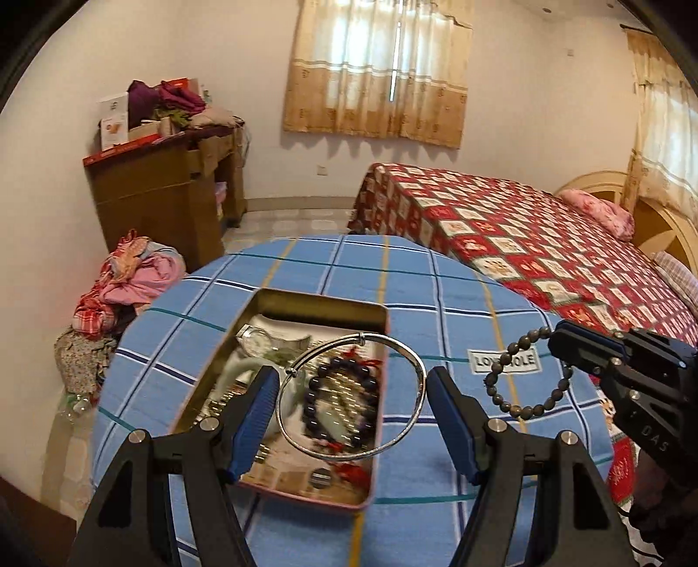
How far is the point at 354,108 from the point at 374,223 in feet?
3.786

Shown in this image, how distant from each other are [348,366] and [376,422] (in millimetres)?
60

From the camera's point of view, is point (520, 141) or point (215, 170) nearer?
point (215, 170)

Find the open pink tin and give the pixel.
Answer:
[323,308]

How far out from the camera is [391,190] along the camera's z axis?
3.356ft

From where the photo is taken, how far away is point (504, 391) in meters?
0.249

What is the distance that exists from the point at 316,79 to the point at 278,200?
1092mm

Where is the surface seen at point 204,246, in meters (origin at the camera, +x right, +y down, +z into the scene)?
(-0.726, -0.268, 1.161)

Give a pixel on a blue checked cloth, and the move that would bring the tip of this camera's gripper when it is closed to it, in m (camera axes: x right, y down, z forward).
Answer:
(436, 288), offset (0.122, -0.052, 0.243)

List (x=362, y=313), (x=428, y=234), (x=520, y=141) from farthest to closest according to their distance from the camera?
(x=520, y=141), (x=428, y=234), (x=362, y=313)

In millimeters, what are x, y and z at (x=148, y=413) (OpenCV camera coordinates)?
(-190, 106, 181)

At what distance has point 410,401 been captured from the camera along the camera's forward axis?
24.0cm

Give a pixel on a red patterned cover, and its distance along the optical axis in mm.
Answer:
[545, 249], 591 mm

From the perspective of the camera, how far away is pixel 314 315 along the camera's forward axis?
11.81 inches

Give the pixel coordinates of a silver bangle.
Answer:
[410, 362]

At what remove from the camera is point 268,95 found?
60.60 inches

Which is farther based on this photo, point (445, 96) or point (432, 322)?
point (445, 96)

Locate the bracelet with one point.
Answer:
[519,375]

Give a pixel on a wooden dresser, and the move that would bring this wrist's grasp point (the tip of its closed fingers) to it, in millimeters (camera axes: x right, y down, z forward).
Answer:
[165, 192], offset (-793, -496, 744)

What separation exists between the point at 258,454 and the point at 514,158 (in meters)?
2.976

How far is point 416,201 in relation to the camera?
79.7 cm

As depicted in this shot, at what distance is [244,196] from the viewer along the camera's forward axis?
6.735 feet

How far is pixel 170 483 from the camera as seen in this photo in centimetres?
13.9
